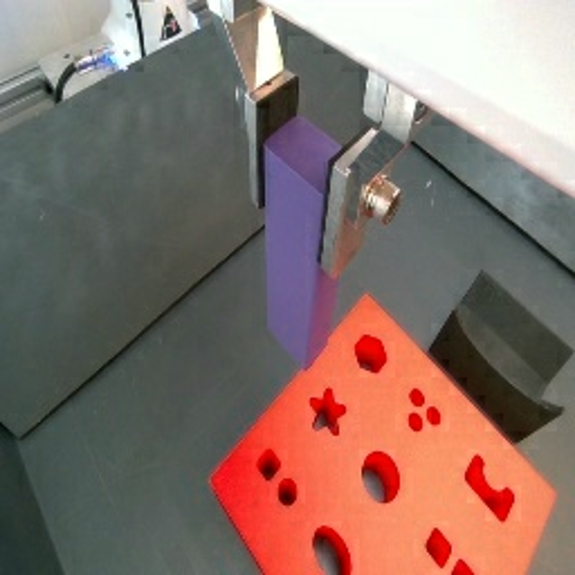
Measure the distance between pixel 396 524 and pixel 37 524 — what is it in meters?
0.33

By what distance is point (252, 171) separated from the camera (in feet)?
0.49

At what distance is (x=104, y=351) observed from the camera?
40.5cm

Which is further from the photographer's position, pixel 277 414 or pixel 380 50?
pixel 277 414

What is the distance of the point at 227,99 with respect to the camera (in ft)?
1.48

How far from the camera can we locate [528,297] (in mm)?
476

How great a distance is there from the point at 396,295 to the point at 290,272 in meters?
0.34

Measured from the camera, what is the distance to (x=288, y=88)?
139mm

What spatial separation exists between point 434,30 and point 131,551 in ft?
1.28

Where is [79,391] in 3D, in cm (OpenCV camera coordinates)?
(-23.0, 8.8, 39.9)

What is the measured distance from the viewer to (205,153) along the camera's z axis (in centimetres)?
44.7

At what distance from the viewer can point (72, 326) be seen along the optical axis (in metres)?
0.38

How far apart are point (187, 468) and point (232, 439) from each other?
0.05 meters

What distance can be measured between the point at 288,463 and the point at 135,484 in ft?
0.53

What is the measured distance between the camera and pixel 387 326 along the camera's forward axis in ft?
1.28

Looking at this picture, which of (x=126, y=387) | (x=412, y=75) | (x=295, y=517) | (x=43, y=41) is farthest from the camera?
(x=43, y=41)

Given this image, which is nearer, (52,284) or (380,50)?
(380,50)

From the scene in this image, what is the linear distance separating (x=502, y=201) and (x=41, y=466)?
65.2 cm

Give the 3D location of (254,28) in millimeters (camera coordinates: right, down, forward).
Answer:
(-9, -70, 125)

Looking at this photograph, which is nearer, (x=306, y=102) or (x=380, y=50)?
(x=380, y=50)

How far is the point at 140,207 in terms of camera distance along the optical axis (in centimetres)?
41.3

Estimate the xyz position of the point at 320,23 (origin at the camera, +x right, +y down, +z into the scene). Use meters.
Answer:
(0.009, -0.047, 0.082)

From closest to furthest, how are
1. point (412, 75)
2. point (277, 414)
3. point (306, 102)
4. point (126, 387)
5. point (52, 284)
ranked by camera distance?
point (412, 75) < point (277, 414) < point (52, 284) < point (126, 387) < point (306, 102)
